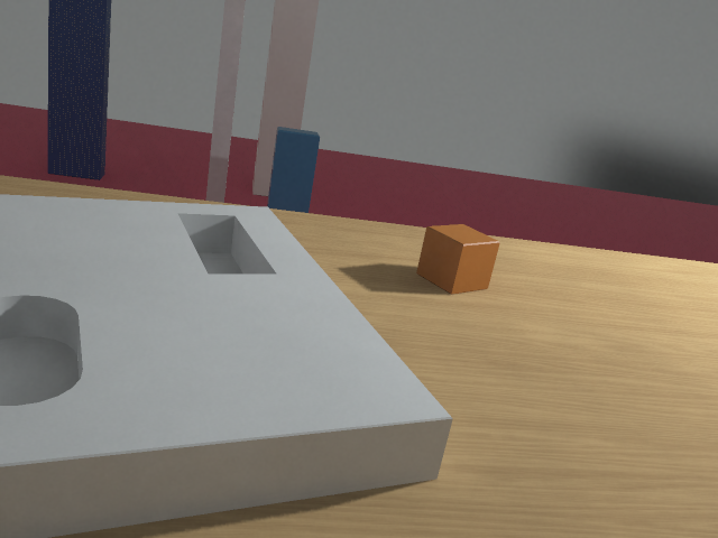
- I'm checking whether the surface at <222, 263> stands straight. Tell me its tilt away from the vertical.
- 90°
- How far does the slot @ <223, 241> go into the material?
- 0.9 inches
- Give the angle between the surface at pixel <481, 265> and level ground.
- 90°
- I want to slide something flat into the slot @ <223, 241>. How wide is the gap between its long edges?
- 1.2 inches
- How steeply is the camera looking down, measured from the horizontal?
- 21°
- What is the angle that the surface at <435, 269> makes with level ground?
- 90°
